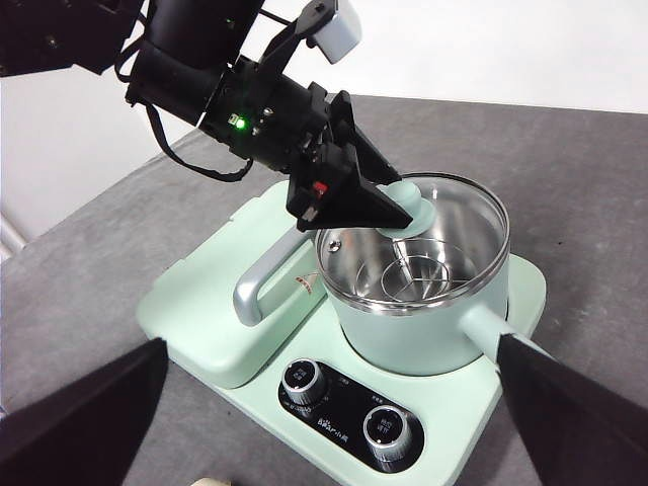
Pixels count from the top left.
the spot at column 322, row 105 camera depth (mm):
312
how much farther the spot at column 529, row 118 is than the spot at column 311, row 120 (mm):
411
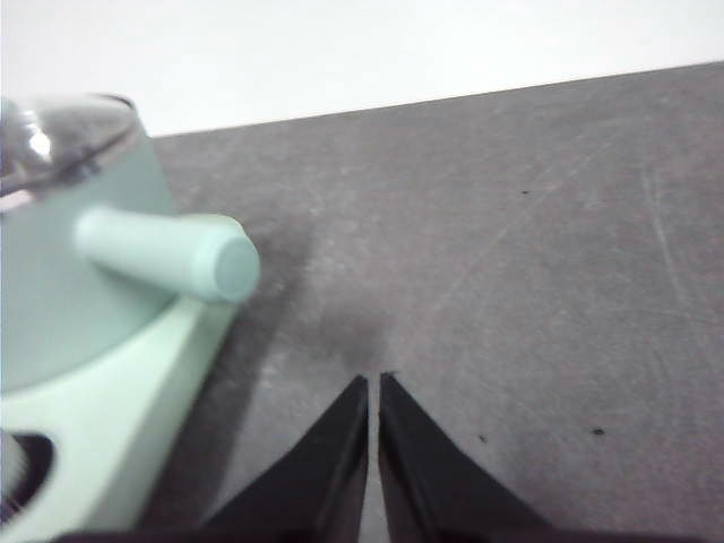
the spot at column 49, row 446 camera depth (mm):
209
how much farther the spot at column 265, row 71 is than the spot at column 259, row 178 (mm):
128
